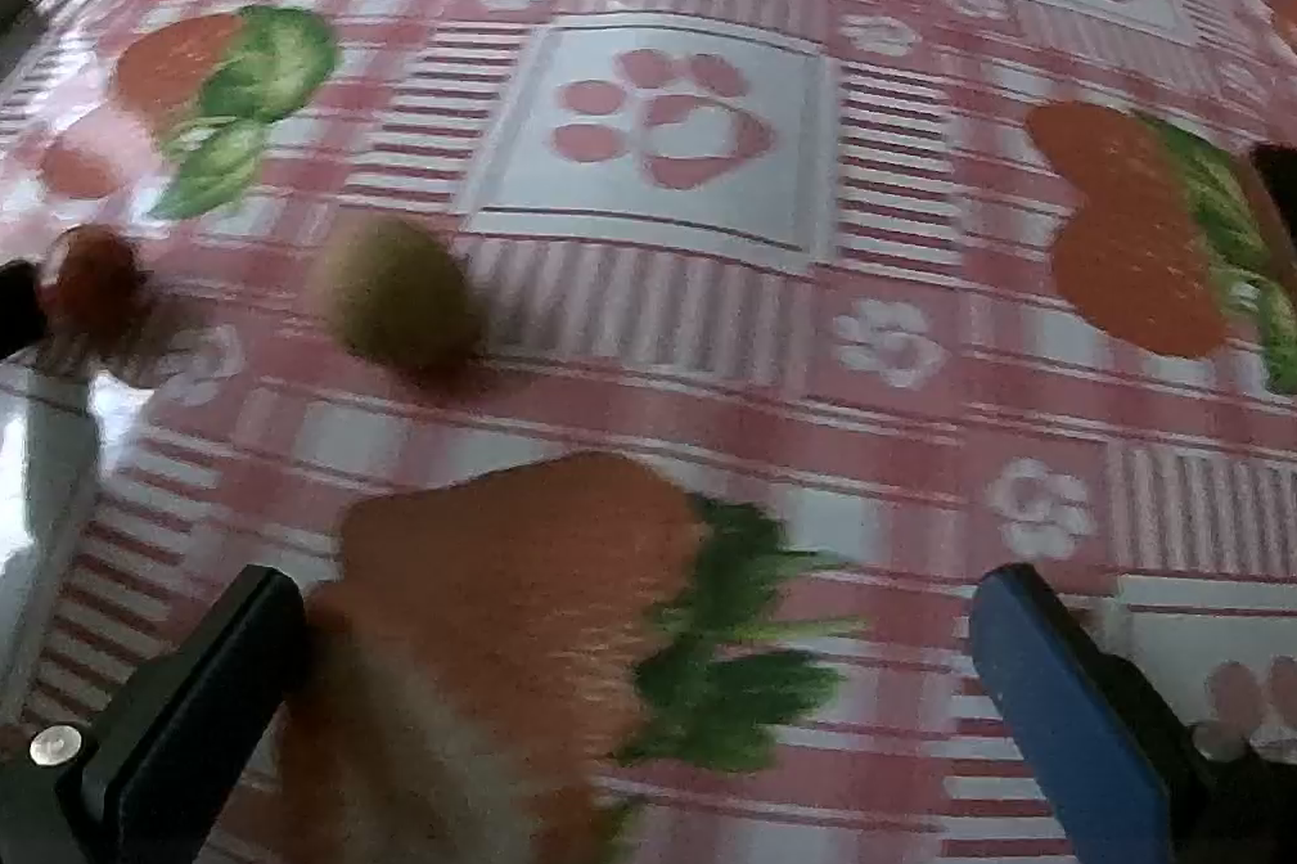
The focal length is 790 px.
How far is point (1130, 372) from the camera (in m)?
0.135
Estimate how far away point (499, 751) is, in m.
0.103
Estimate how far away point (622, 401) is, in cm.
13.3
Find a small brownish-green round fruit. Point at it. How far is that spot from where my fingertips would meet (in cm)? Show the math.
Where the fingertips would meet: pixel (639, 569), depth ≈ 12.9 cm
Small brownish-green round fruit: pixel (392, 298), depth ≈ 12.2 cm
Forward = object depth − fingertip depth = 12.2 − 12.9 = -0.7 cm
Right of the fingertips ≈ -3.9 cm
Down from the fingertips ≈ -4.5 cm
Distance = √(forward² + right² + down²) = √((-0.7)² + (-3.9)² + (-4.5)²) = 6.0 cm
